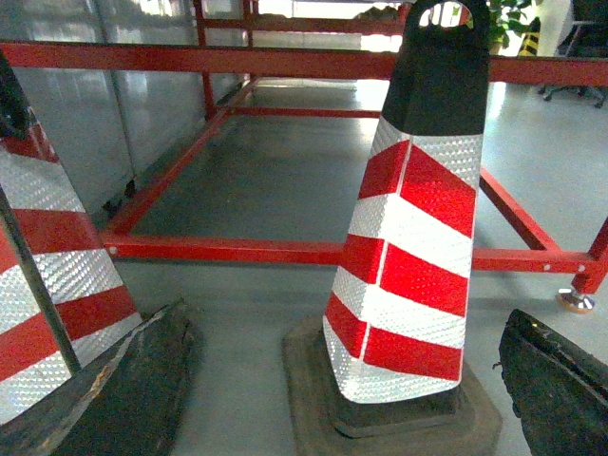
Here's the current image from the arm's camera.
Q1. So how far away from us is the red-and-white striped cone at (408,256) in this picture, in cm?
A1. Looks like 50.5 cm.

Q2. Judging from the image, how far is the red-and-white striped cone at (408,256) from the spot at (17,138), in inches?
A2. About 19.1 in, straight-line.

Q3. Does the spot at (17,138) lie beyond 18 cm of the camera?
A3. Yes.

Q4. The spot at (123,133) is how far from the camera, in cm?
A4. It's roughly 124.5 cm from the lens.

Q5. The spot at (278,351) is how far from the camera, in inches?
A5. 32.0 in from the camera.

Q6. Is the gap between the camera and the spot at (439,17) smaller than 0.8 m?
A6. Yes.

